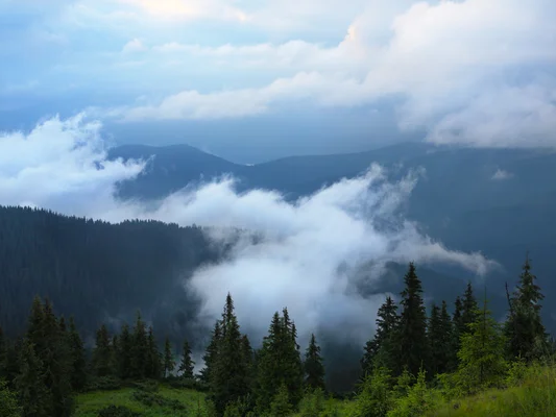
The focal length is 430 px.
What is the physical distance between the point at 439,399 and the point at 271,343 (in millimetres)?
26287

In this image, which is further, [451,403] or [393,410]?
[393,410]

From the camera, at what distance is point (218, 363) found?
41106 millimetres

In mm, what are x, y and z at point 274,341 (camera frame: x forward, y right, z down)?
(39058, -299, 12031)

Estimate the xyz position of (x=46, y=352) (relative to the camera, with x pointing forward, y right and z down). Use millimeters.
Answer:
(36154, -19617, 12262)

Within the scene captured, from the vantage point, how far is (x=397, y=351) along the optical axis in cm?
4107

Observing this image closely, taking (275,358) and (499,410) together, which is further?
(275,358)

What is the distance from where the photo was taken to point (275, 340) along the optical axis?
3912 cm

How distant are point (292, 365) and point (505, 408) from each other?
99.1ft

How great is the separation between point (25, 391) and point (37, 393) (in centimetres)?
92

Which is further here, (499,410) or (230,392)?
(230,392)

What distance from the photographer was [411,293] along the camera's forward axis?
133 feet

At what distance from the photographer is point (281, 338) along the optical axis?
39.3 metres

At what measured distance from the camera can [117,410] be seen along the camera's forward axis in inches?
1671

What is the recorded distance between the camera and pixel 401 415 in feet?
44.8

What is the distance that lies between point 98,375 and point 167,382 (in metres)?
12.6

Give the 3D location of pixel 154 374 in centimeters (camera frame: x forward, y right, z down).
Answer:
(7600, -2179, 2948)

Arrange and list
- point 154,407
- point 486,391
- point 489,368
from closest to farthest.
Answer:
point 486,391, point 489,368, point 154,407

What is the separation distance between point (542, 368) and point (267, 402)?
25.6 metres

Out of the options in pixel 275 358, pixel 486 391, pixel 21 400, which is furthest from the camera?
pixel 275 358

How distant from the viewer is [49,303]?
129 feet

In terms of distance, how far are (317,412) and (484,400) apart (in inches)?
381

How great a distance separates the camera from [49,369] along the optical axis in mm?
36129
